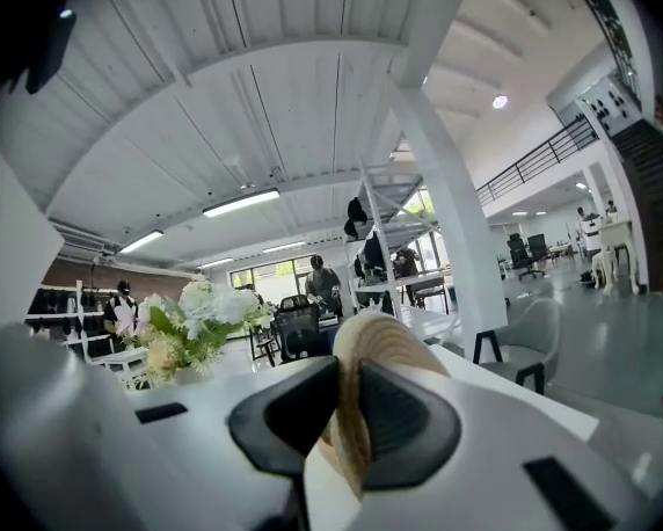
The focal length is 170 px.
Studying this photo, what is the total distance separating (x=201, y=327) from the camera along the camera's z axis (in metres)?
0.20

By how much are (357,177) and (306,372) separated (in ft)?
9.82

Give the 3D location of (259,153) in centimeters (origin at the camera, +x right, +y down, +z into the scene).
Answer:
(-94.3, -142.1, 197.7)

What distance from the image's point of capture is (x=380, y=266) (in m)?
1.17

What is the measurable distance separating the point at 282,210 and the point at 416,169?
294.4cm

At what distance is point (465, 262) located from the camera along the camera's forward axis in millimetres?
889

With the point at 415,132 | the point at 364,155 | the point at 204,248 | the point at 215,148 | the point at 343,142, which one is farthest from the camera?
the point at 204,248

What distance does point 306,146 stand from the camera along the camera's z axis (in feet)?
6.69

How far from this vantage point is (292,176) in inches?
102.10

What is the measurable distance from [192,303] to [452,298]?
13.683 feet

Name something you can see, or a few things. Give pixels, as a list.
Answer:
- lid (373, 331)

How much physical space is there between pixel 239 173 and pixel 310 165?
102.0 cm

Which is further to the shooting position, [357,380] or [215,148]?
[215,148]

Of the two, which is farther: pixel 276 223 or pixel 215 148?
pixel 276 223

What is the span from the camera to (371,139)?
198.6cm

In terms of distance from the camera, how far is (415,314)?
1733 mm

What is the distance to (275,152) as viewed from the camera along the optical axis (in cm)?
202.2

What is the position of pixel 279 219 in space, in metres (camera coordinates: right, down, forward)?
(-1.200, -1.060, 3.968)
